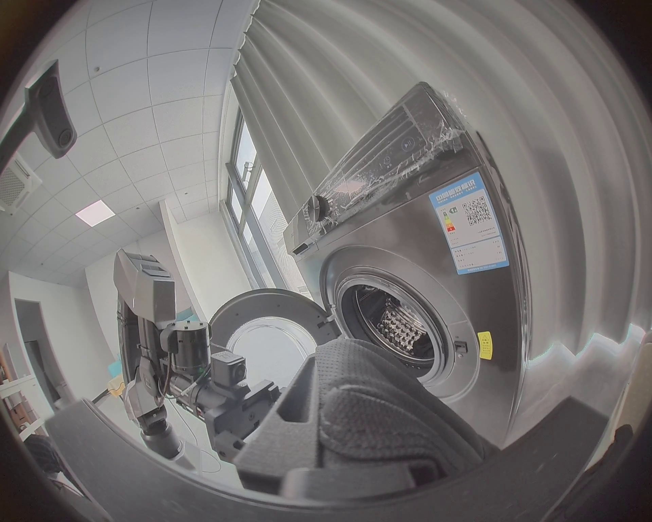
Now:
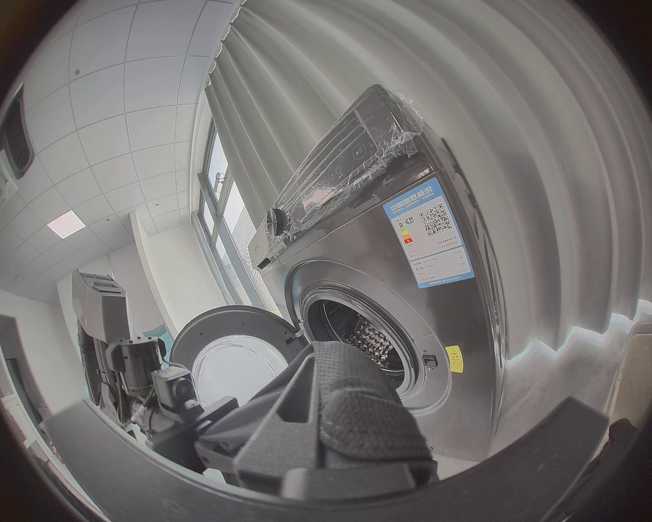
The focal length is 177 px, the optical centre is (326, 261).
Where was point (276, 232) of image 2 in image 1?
[318, 218]
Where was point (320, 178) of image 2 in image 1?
[367, 167]
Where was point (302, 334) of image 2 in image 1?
[333, 319]
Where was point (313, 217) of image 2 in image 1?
[358, 204]
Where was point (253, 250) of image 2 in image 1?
[289, 236]
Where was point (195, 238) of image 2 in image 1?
[223, 226]
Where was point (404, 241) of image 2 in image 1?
[447, 229]
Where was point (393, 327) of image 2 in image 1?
[428, 313]
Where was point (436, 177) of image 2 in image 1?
[479, 171]
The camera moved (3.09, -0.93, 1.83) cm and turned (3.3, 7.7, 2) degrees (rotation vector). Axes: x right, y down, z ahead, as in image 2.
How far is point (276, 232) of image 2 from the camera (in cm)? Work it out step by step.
Same point in image 1: (318, 218)
Lens distortion: small
Corrected for the turn = (318, 218) rotated by (-3.3, -7.7, -2) degrees = (293, 229)
Parallax in x = 293 - 276 = 17 px
Pixels from centre = 293 - 326 = -33 px
Depth = (focal length * move right - pixels from centre * move ahead) / parallax = (177 * 3.09 - (-33) * 1.83) / 17 = (546.93 - (-60.39)) / 17 = 607.32 / 17 = 35.7 cm
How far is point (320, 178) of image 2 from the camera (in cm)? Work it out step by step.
Same point in image 1: (367, 167)
Lens distortion: too large to triangulate
Depth by eye ≈ 23.6 cm
